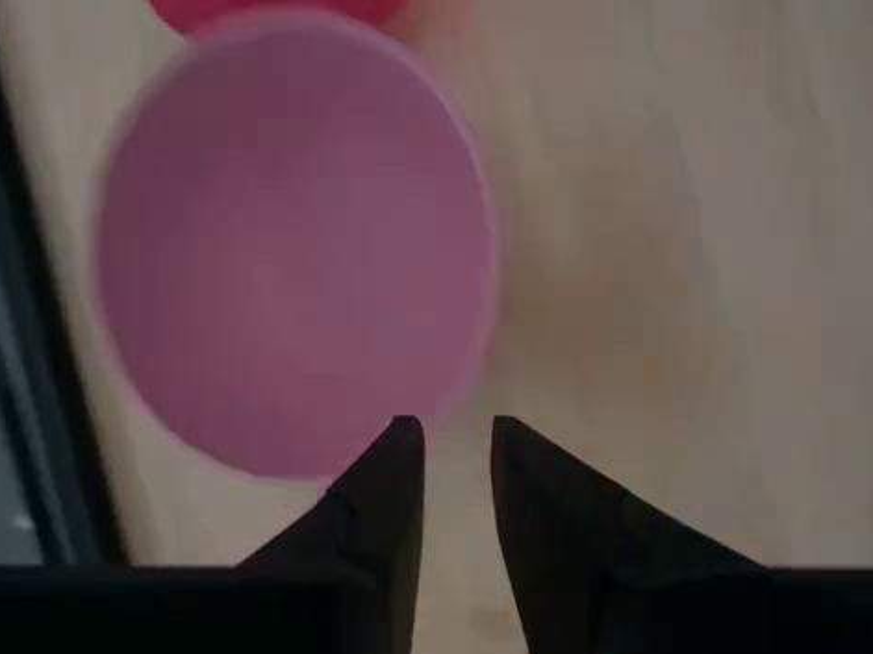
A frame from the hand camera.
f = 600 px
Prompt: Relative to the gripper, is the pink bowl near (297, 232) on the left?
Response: yes

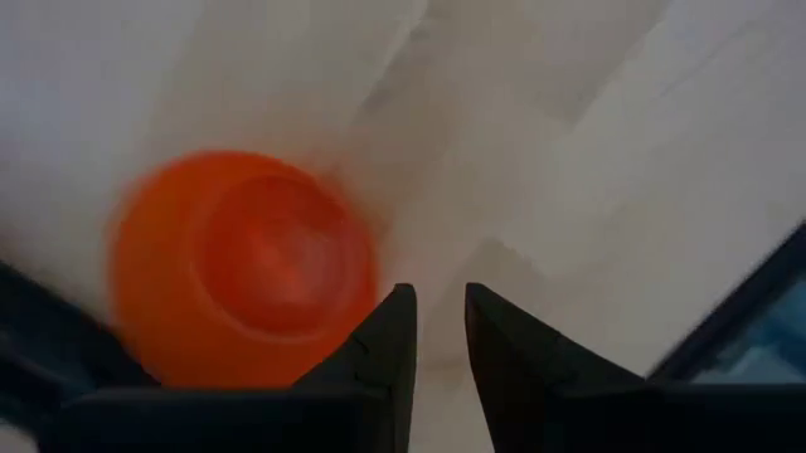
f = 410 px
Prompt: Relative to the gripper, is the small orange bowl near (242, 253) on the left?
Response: yes

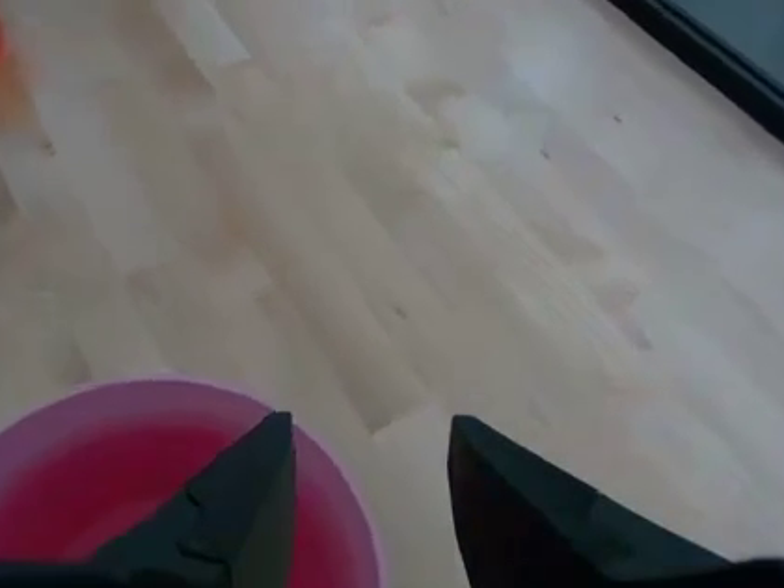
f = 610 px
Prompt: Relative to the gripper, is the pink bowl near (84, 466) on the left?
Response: yes

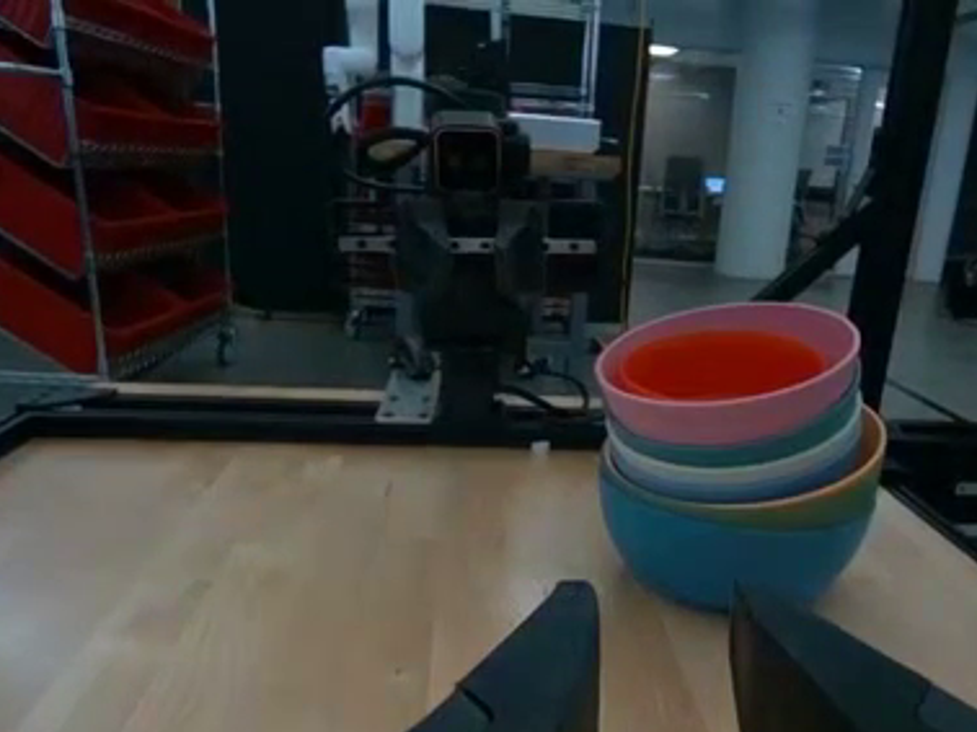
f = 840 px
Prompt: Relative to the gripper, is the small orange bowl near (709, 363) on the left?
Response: no

